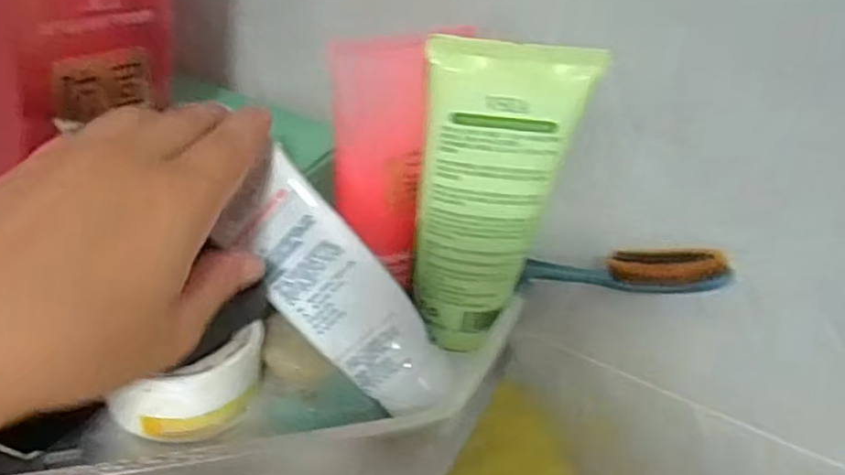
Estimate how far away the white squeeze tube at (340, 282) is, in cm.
28.3
